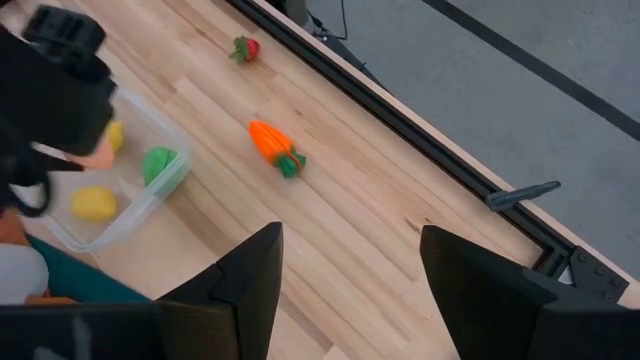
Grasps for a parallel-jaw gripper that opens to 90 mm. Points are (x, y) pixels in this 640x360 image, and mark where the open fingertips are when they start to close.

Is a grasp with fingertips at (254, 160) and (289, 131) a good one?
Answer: Yes

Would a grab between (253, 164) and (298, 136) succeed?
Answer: Yes

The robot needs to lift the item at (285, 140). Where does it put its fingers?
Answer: [[257, 163], [293, 136]]

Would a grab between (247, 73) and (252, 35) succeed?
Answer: Yes

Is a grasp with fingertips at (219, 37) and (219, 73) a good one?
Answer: No

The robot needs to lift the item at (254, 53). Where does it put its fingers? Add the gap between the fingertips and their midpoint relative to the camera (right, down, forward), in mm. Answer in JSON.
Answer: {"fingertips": [[222, 50], [271, 57]], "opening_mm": 75, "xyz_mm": [-104, -189, 476]}

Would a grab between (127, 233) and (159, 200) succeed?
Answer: No

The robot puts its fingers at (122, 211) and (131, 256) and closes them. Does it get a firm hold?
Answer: Yes

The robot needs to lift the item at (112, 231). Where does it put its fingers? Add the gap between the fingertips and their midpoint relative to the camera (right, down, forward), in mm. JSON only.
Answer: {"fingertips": [[141, 190], [153, 235]], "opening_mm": 58, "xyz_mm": [-198, 34, 378]}

